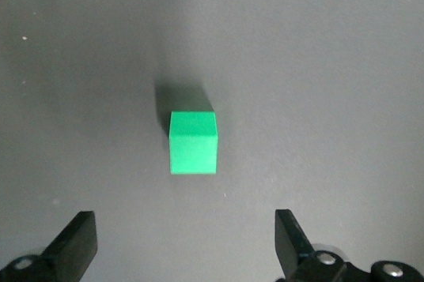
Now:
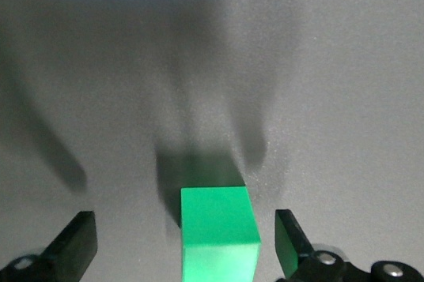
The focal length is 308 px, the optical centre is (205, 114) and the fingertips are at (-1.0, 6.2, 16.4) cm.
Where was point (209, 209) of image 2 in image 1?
[189, 122]
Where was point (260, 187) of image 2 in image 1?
[223, 113]
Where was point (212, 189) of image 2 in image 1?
[192, 113]
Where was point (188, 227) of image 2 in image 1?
[173, 128]
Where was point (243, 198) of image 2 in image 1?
[211, 116]
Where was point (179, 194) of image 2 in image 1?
[170, 115]
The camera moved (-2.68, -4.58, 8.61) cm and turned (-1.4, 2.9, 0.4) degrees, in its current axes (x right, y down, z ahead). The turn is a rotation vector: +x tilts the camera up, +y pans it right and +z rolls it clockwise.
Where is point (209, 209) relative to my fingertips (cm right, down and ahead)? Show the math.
Same point in image 1: (189, 122)
Lens distortion: small
Without the rotation = (189, 122) rotated by (1.4, -2.9, -0.4) degrees = (173, 115)
Shift in y = 115 − 209 = -94 px
Pixels from centre = 115 − 114 = 1 px
Depth = (focal length × move down − pixels from centre × move ahead) ÷ shift = (308 × (-4.58) − 1 × 8.61) ÷ (-94) = (-1410.64 − 8.61) ÷ (-94) = -1419.25 ÷ (-94) = 15.1 cm
Right of the camera = (x − centre x) × depth ÷ focal length = (209 − 205) × 15.1 ÷ 308 = 0.2 cm
Down from the camera = (y − centre y) × depth ÷ focal length = (209 − 114) × 15.1 ÷ 308 = 4.7 cm
Offset = (right, down, depth) − fingertips = (0.2, 4.7, 15.1) − (-1.0, 6.2, 16.4) = (1.2, -1.5, -1.3) cm
Is that point where the fingertips would close? maybe
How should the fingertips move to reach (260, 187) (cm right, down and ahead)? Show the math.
Same point in image 1: (223, 113)
Lens distortion: small
Without the rotation = (223, 113) rotated by (1.4, -2.9, -0.4) degrees = (207, 105)
Shift in y = 105 − 187 = -82 px
Pixels from centre = 105 − 114 = -9 px
Depth = (focal length × move down − pixels from centre × move ahead) ÷ shift = (308 × (-4.58) − (-9) × 8.61) ÷ (-82) = (-1410.64 − (-77.49)) ÷ (-82) = -1333.15 ÷ (-82) = 16.3 cm
Right of the camera = (x − centre x) × depth ÷ focal length = (260 − 205) × 16.3 ÷ 308 = 2.9 cm
Down from the camera = (y − centre y) × depth ÷ focal length = (187 − 114) × 16.3 ÷ 308 = 3.9 cm
Offset = (right, down, depth) − fingertips = (2.9, 3.9, 16.3) − (-1.0, 6.2, 16.4) = (3.9, -2.3, -0.1) cm
Is that point where the fingertips would close? no
